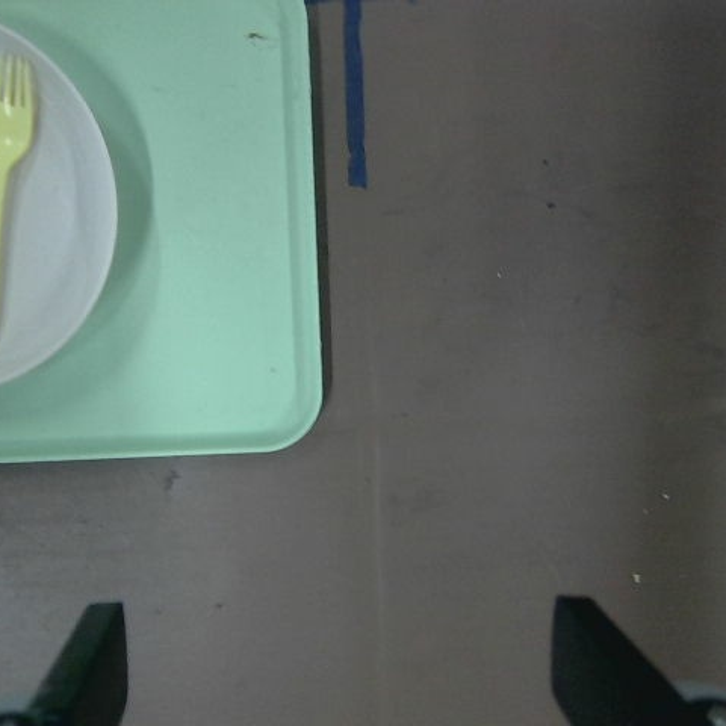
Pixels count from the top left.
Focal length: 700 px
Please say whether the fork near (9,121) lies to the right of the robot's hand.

No.

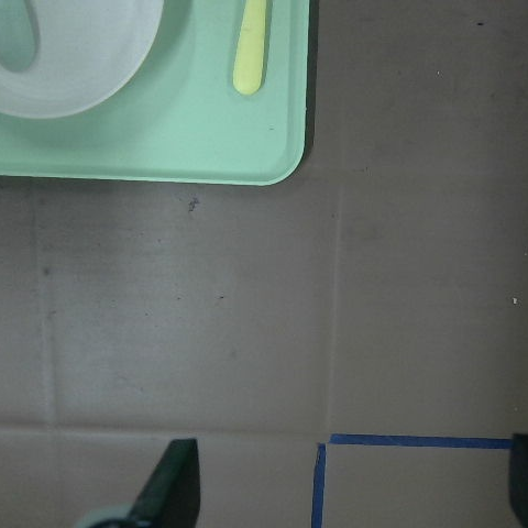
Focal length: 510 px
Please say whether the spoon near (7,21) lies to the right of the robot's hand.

No.

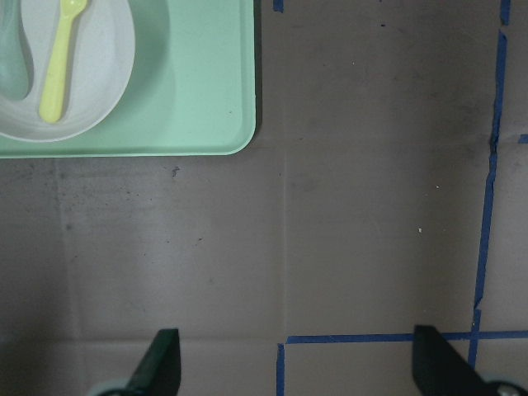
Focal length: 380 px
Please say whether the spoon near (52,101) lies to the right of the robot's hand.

No.

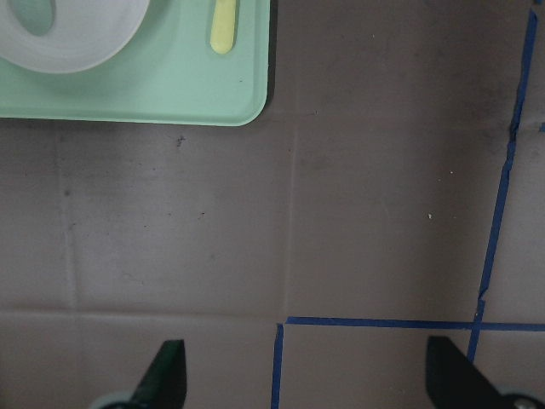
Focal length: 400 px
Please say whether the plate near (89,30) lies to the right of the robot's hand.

No.

